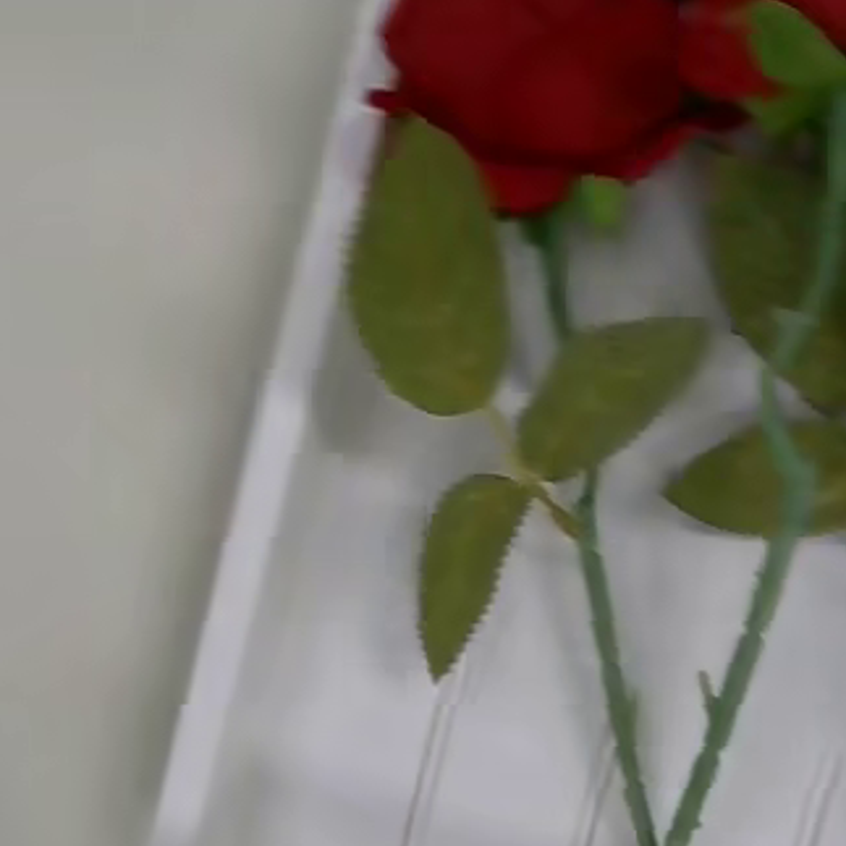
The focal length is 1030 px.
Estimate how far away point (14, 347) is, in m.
0.323
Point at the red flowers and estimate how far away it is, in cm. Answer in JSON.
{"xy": [569, 53], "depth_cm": 21.8}
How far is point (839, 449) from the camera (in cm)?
26.5
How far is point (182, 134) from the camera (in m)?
0.311
